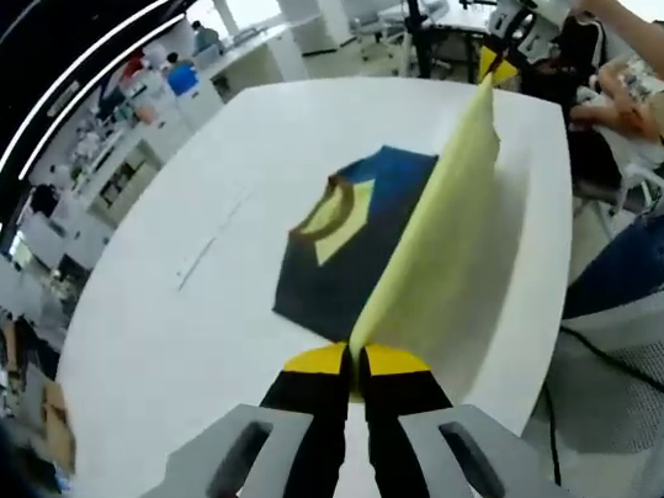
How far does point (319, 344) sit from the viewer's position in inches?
12.24

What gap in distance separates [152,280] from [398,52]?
3.033 meters

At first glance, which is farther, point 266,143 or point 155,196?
point 155,196

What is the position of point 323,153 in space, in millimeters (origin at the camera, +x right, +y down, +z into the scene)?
(-19, -192, 504)

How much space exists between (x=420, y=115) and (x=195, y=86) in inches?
88.30

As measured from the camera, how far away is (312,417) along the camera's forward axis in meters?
0.065

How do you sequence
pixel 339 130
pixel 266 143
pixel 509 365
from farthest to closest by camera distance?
pixel 266 143 → pixel 339 130 → pixel 509 365

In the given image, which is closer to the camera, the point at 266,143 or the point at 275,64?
the point at 266,143

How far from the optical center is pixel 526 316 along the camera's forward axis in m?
0.232

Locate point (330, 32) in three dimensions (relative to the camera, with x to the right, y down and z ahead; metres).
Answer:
(-0.090, -2.976, 2.708)

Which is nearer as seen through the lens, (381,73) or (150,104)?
(150,104)

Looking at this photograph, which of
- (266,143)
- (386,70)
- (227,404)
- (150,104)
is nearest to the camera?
(227,404)

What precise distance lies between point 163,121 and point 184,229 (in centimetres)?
189.3

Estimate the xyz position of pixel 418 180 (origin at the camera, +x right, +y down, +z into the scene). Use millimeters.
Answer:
(134, -107, 384)

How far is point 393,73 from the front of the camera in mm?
2177

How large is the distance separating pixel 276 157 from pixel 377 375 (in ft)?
1.805

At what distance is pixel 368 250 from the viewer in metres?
0.352

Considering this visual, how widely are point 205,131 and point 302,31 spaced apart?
3.289 metres

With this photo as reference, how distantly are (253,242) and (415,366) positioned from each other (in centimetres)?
39.3

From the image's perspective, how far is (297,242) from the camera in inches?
15.87

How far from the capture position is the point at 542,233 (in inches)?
10.56

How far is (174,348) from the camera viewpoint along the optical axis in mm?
385

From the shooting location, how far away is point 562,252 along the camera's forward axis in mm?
245
